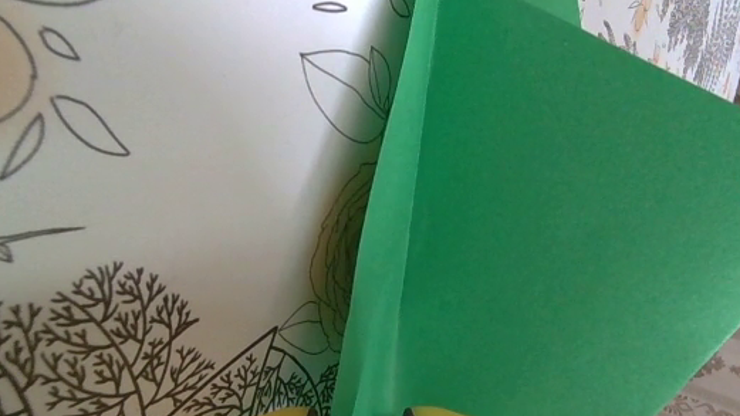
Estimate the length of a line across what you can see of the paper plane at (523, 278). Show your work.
Physical size ≈ 7.3 cm
Opposite edges: (361, 242), (739, 327)
Size in the image = √((739 − 361)² + (327 − 242)²) = 387 px
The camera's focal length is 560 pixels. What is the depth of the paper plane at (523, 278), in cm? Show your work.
Distance = focal length × physical size / size in the image = 560 × 7.3 / 387 = 10.6 cm
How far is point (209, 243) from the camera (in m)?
0.081
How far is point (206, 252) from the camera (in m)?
0.081
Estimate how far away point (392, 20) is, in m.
0.101
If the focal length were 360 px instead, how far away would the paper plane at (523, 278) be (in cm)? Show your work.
Distance = focal length × physical size / size in the image = 360 × 7.3 / 387 = 6.8 cm
